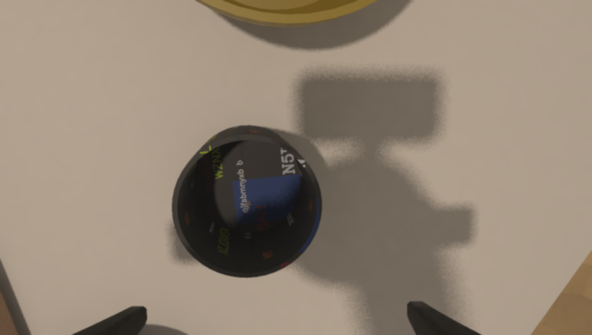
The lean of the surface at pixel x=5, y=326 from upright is 48 degrees.
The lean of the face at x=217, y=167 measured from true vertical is 90 degrees.
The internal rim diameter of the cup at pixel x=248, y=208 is 56 millimeters.
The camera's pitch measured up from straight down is 14 degrees.
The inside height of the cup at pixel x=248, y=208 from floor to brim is 44 millimeters.
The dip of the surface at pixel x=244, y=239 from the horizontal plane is 88 degrees.
